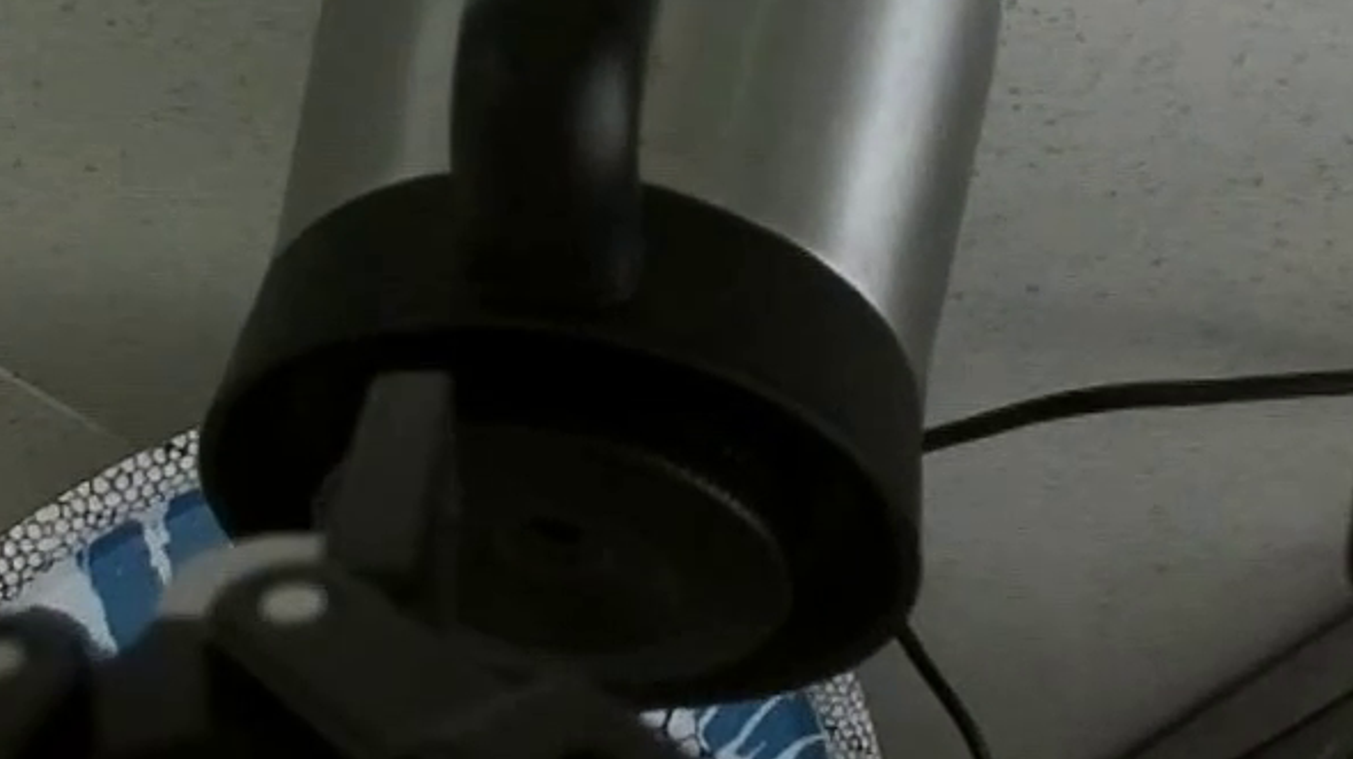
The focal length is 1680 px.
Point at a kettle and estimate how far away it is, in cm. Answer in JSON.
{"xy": [540, 182], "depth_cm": 24.6}
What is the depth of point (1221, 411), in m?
0.523
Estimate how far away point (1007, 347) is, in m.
0.517
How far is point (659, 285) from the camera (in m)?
0.264
